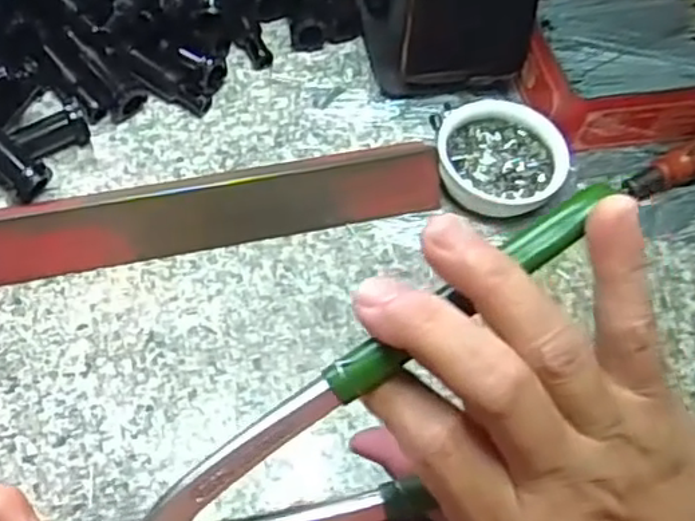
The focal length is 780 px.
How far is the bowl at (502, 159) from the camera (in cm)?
45.5
